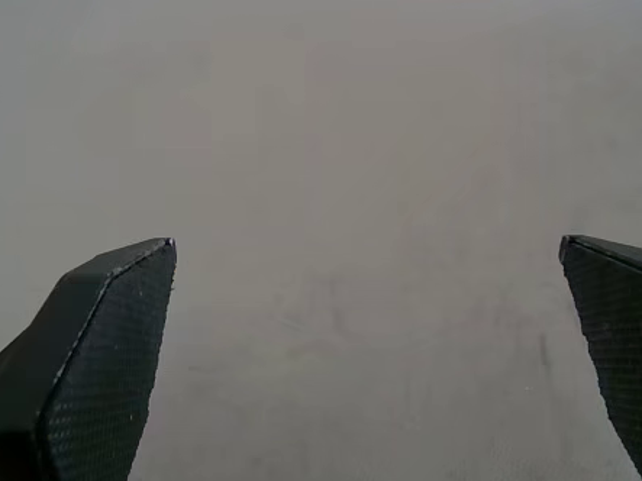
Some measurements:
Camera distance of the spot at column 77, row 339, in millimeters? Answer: approximately 65 millimeters
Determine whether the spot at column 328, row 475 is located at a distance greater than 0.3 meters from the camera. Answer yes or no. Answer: no
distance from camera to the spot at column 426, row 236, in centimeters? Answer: approximately 18.7 centimeters
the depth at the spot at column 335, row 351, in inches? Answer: approximately 6.3 inches
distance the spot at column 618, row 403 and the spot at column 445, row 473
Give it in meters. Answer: approximately 0.061 meters
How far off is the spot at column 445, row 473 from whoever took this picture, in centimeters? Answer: approximately 13.7 centimeters
